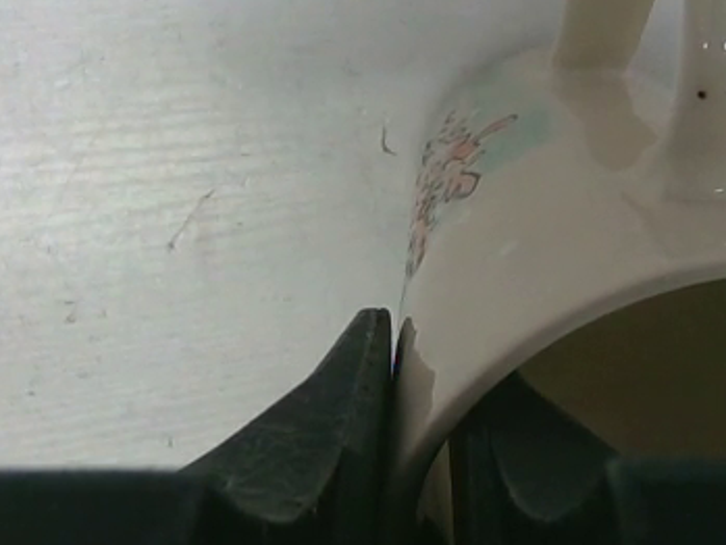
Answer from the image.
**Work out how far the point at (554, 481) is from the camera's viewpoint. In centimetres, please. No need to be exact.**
7 centimetres

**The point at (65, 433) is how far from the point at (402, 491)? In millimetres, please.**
184 millimetres

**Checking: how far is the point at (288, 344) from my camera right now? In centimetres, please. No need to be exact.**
25 centimetres

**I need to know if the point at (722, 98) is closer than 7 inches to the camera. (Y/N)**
Y

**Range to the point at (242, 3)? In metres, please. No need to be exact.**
0.20 metres

